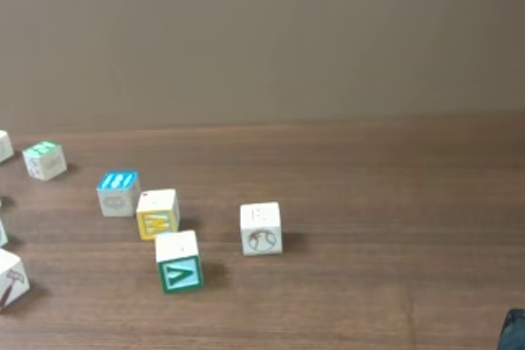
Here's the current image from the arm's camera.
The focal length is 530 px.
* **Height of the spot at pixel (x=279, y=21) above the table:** 119 mm
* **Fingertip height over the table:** 184 mm
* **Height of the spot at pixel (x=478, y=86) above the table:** 30 mm
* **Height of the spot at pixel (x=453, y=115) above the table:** 0 mm
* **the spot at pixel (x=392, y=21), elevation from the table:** 110 mm
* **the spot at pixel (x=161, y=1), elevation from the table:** 150 mm
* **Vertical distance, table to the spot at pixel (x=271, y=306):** 0 mm
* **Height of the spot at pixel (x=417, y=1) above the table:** 130 mm
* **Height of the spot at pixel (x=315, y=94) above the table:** 30 mm
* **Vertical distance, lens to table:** 256 mm
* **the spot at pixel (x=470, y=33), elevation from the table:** 91 mm
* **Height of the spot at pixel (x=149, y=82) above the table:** 57 mm
